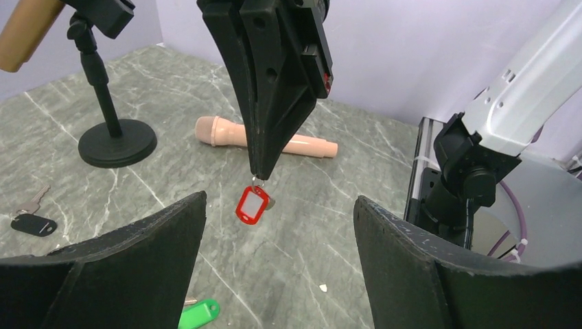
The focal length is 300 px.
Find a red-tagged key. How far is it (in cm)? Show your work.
Pixel: (253, 202)
Opposite edges: (240, 198), (263, 211)
Size in pixels = sqrt((263 - 240)^2 + (211 - 198)^2) = 26 px
Physical size ≈ 2.2 cm
Depth = focal length * physical size / size in pixels = 300 * 2.2 / 26 = 25.4 cm
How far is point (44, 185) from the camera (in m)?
0.394
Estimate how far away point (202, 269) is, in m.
0.335
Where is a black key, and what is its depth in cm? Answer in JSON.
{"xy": [29, 223], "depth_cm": 34.6}
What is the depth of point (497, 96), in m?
0.304
